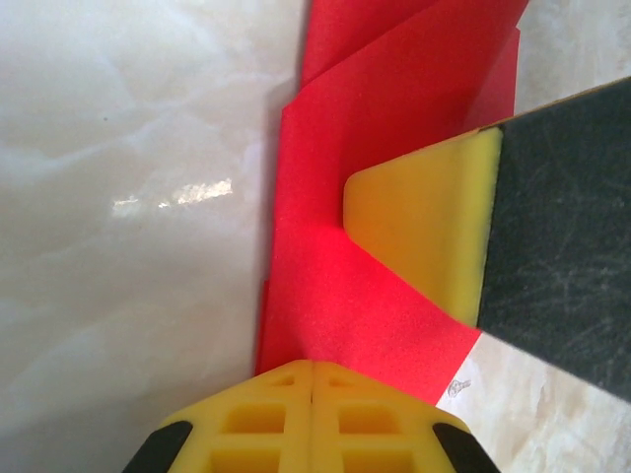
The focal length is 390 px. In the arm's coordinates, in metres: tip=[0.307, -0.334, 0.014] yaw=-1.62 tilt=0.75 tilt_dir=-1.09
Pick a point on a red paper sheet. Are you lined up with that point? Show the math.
Red paper sheet: pixel (408, 91)
Going straight down, the gripper lands at: (305, 377)
Gap right in the picture ≈ 0.029 m
Gap up in the picture ≈ 0.073 m
Picture right, in the arm's axes = (cos(yaw), sin(yaw)) = (cos(-1.62), sin(-1.62)) = (-0.049, -0.999)
Picture up, in the arm's axes = (-sin(yaw), cos(yaw)) = (0.999, -0.049)
Move = gap right · picture right + gap up · picture up = 0.029 · (-0.049, -0.999) + 0.073 · (0.999, -0.049) = (0.072, -0.033) m
Target = tip + move = (0.307, -0.334) + (0.072, -0.033) = (0.379, -0.367) m
Length of the move = √(0.072² + (-0.033)²) = 0.079 m
Lined up (within 0.02 m)? 0.079 ≥ 0.02, so no
